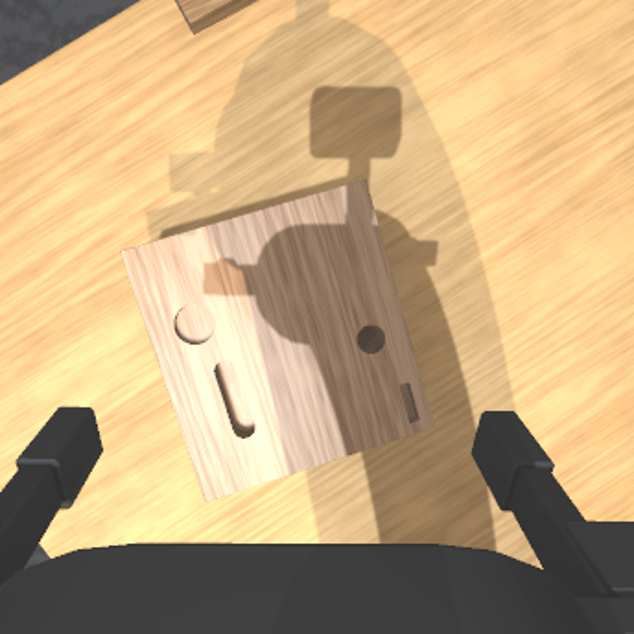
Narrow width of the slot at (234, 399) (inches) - 0.6 inches
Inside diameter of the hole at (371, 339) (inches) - 0.8 inches
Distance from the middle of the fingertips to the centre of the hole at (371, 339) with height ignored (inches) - 2.4 inches
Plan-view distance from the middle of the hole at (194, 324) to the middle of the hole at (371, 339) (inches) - 4.5 inches
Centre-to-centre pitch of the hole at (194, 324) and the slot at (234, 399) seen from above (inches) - 2.1 inches
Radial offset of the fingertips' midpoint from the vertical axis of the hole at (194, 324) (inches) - 2.1 inches
